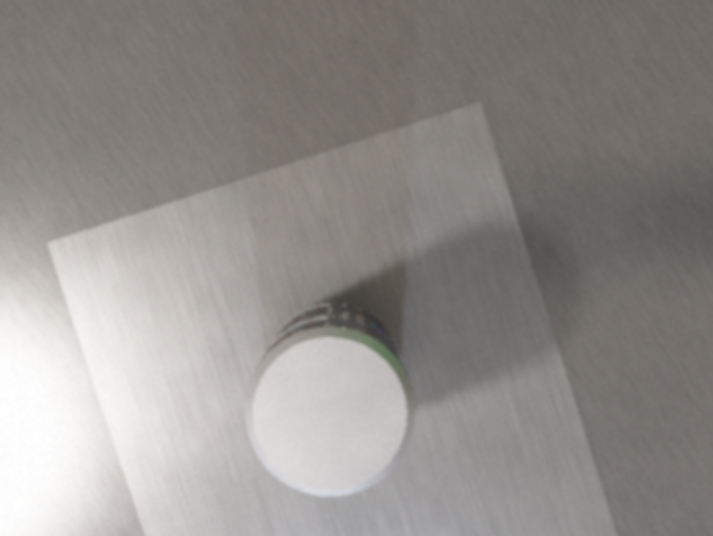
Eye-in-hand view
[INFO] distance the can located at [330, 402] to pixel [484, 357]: 5.4 inches
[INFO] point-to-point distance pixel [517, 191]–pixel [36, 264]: 10.6 inches
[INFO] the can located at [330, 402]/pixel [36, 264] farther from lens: pixel [36, 264]
